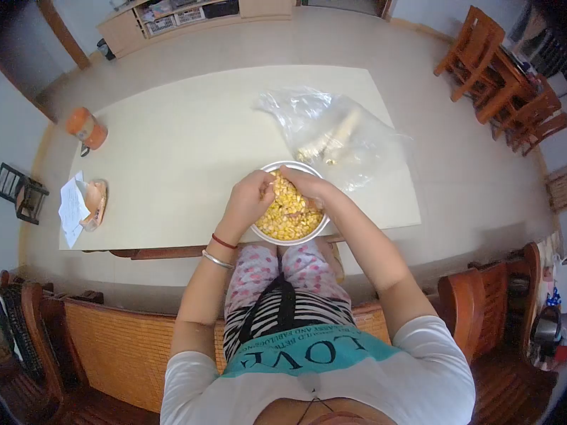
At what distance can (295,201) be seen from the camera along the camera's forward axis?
0.433 m

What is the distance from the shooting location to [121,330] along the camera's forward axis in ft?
1.719

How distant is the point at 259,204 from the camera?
373 millimetres

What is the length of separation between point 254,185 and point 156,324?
23.54 inches

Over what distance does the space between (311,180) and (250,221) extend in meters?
0.136

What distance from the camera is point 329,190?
0.385 m

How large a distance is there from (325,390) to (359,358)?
0.209ft

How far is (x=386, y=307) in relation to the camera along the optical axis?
0.310 metres

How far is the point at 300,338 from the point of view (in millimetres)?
283

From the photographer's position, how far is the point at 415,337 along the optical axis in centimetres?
20.8

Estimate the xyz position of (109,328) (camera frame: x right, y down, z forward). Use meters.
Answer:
(-0.631, 0.417, 0.512)

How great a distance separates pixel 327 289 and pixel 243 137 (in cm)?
45.8

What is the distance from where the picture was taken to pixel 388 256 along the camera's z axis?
1.093 feet

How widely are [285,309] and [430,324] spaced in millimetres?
251

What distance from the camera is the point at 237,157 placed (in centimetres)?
56.7

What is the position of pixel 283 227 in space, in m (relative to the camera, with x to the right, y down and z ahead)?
(0.000, 0.031, 0.433)

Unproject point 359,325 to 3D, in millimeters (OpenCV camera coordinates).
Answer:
(237, 344, 572)
